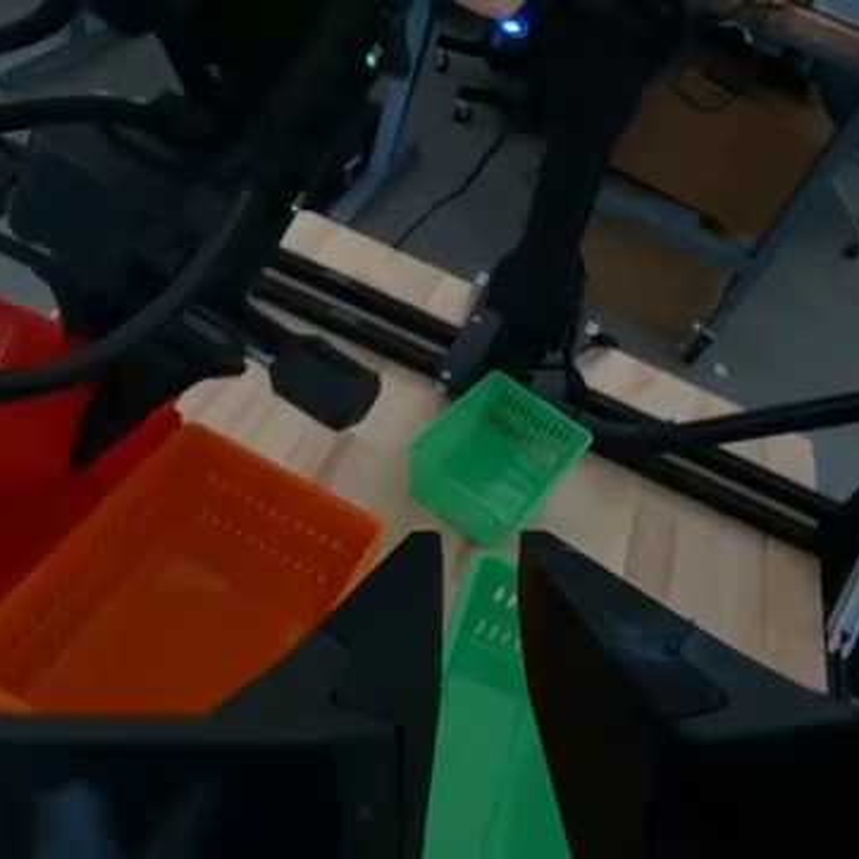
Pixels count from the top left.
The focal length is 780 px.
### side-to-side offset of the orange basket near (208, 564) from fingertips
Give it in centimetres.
left: 11.7 centimetres

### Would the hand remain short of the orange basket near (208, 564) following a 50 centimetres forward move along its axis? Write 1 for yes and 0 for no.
0

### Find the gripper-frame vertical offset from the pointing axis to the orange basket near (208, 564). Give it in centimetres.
down: 13.9 centimetres

